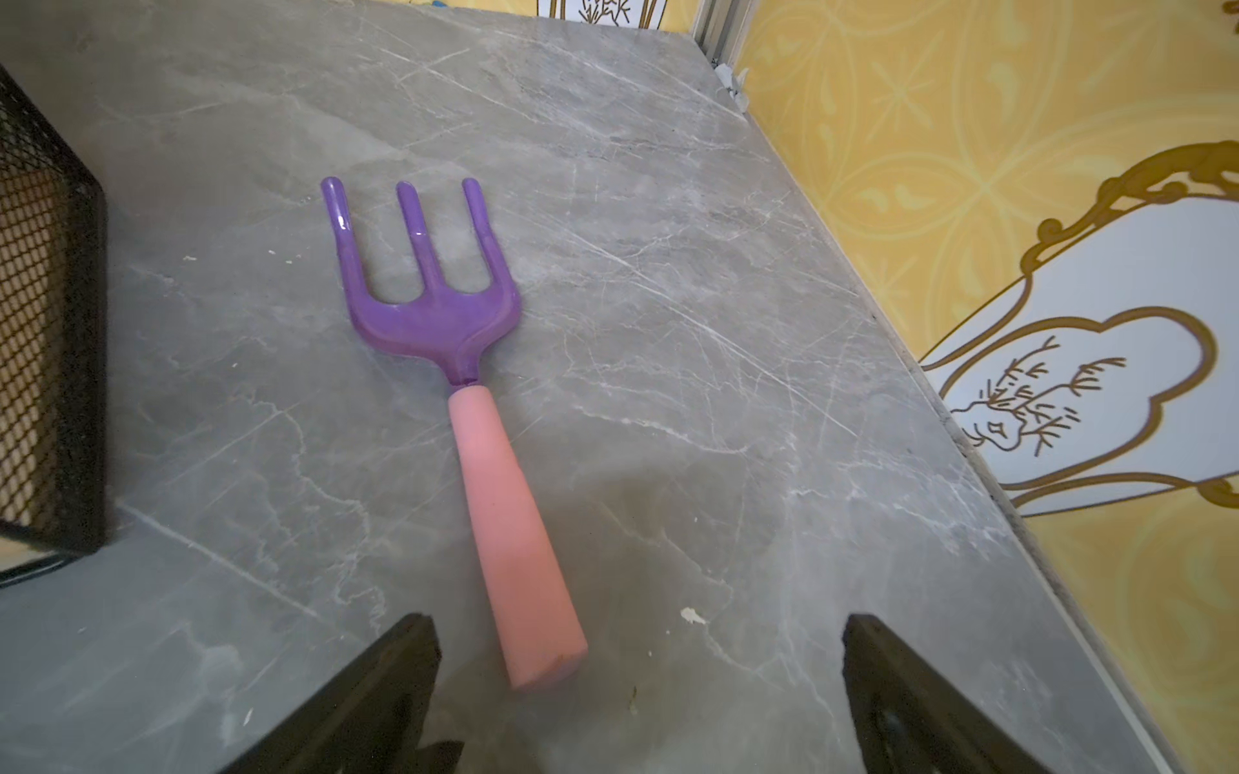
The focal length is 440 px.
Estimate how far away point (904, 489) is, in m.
0.23
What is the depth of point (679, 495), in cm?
19.3
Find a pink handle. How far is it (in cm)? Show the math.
Position in the image: (531, 603)
Edge pixels: (476, 543), (543, 526)
Apparent size = sqrt((543 - 476)^2 + (543 - 526)^2) = 69 px
Real size ≈ 2.3 cm
Distance = focal length * real size / apparent size = 440 * 2.3 / 69 = 14.7 cm
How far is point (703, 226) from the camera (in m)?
0.29
